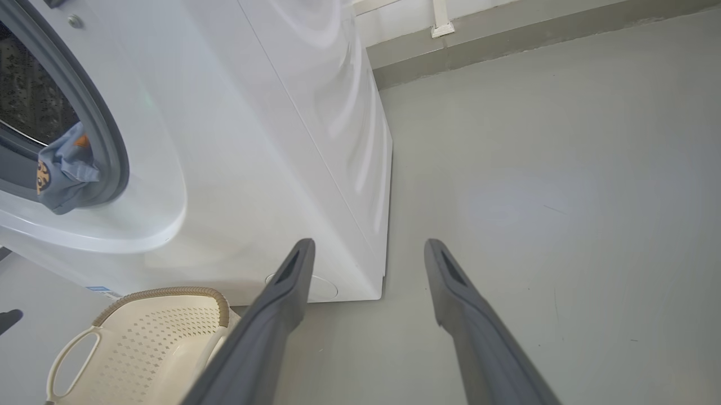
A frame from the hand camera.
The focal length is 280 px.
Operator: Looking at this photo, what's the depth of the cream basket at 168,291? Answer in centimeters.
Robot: 42.0 cm
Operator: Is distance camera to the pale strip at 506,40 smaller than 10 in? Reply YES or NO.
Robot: NO
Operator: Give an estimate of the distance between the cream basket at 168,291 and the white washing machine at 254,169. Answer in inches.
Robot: 12.9 in
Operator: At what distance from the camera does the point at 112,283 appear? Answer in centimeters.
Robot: 47.3 cm
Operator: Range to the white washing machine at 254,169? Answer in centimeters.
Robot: 23.1 cm
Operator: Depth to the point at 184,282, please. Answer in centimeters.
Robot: 44.0 cm
